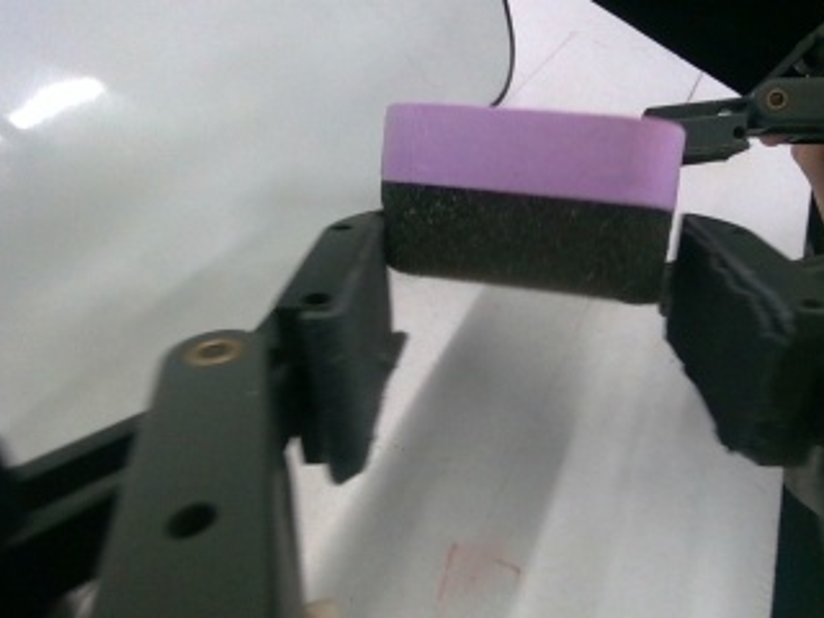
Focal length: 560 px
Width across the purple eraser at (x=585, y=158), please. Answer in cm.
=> 1.5 centimeters
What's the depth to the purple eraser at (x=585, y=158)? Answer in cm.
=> 10.1 centimeters
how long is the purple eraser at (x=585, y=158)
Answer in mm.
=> 55 millimeters
